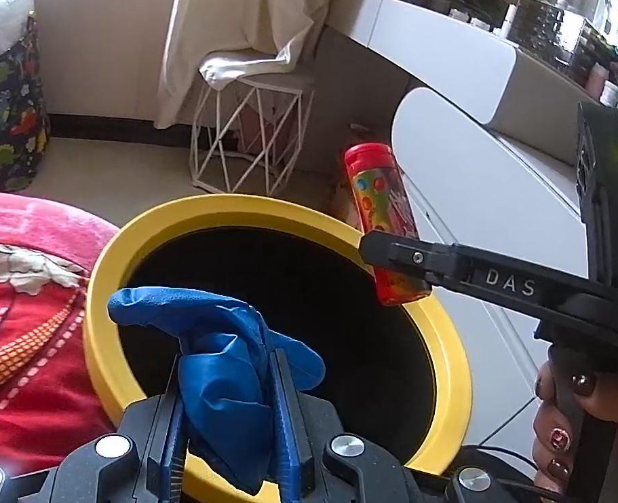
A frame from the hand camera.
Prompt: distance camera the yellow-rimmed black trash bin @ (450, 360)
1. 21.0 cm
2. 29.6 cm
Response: 2

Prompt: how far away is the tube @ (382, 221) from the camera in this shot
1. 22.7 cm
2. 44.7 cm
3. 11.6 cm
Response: 1

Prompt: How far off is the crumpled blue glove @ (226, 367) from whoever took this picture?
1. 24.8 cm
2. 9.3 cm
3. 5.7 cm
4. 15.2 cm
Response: 2

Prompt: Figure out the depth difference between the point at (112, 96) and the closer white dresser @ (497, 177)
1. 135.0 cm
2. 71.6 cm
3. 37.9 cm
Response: 2

